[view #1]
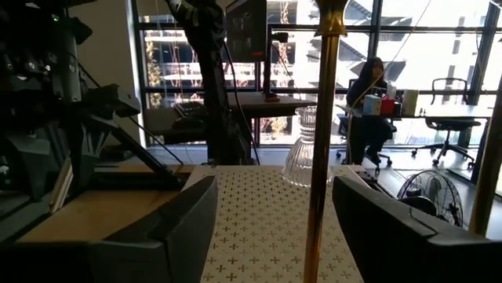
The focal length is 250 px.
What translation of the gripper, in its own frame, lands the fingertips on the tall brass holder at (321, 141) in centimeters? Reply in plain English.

Relative to the jaws and in their own frame, the tall brass holder at (321, 141) is 1.4 centimetres to the right, 2.3 centimetres up and 0.9 centimetres back.

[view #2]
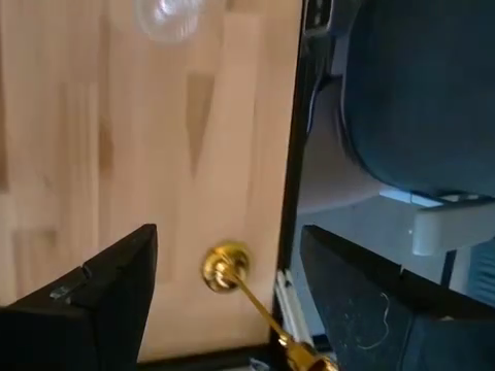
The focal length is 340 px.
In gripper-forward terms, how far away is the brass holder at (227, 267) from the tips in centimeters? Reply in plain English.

In the gripper's forward direction, the gap from the tips to the brass holder at (227, 267) measures 26.4 centimetres.

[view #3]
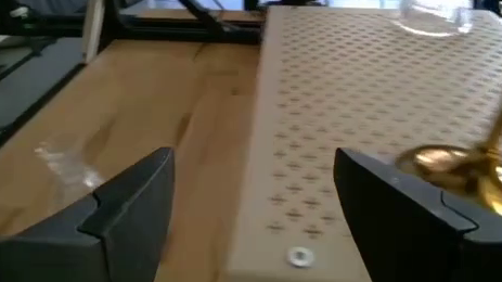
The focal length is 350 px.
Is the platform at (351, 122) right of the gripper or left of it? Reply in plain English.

To grasp the platform at (351, 122), the jaws have to slide right.

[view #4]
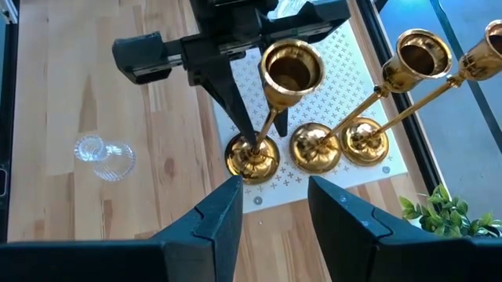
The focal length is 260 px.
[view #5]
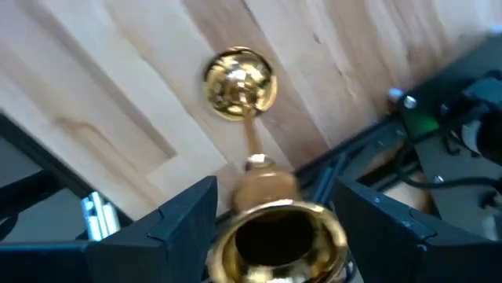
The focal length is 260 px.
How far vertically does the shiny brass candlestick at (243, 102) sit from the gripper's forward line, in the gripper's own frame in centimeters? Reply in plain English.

The up/down offset of the shiny brass candlestick at (243, 102) from the tool axis, in the gripper's own frame, is 0.7 centimetres up.

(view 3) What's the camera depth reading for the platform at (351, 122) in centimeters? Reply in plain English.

The range from the camera to the platform at (351, 122) is 21.8 centimetres.

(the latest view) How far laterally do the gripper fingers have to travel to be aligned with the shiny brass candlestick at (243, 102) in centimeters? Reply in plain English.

The arm's lateral step to align the jaws with the shiny brass candlestick at (243, 102) is 2.1 centimetres to the left.

